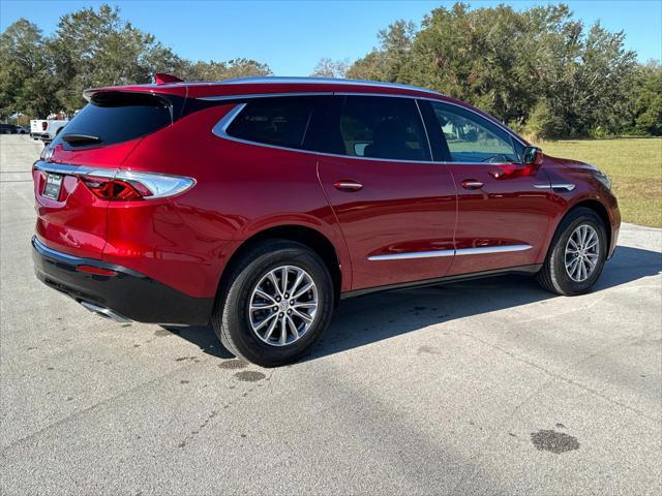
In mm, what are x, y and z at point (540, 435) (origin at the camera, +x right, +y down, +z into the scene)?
(1130, 1013, 3115)

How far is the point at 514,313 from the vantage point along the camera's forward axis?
202 inches

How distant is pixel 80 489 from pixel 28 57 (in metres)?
84.1

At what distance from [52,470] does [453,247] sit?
322cm

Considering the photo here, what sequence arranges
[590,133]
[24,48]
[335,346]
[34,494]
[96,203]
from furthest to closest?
1. [24,48]
2. [590,133]
3. [335,346]
4. [96,203]
5. [34,494]

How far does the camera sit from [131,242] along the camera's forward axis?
10.9 ft

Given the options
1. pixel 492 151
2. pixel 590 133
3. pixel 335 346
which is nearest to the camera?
pixel 335 346

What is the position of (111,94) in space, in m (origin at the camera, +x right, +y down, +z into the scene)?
(-1.45, -1.01, 3.79)

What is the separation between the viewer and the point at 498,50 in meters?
51.2

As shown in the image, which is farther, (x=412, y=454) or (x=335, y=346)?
(x=335, y=346)

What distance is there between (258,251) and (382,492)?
5.53 feet

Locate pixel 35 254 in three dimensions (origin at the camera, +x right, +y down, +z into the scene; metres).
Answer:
(-2.01, 0.05, 3.93)

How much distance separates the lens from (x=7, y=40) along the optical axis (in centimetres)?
7312

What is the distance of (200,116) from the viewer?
11.8 feet

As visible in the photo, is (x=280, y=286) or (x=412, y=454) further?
(x=280, y=286)

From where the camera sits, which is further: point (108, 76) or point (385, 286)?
point (108, 76)

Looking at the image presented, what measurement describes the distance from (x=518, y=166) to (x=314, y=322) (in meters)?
2.40

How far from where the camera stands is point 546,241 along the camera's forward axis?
539 cm

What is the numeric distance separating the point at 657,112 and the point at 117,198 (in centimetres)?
7441

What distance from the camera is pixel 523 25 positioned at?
205 ft

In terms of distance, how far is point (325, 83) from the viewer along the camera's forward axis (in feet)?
13.9

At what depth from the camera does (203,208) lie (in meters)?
3.41

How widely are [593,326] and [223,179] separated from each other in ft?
11.0
